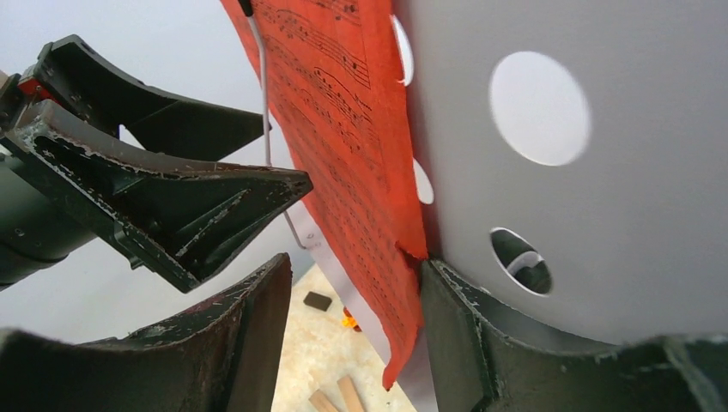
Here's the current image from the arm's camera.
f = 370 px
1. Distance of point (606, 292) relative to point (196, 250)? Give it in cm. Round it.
around 17 cm
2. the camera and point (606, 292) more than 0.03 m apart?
yep
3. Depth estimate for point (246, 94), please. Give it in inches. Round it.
around 29 in
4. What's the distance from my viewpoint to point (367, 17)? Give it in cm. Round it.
around 8 cm
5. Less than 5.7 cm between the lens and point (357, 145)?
nope
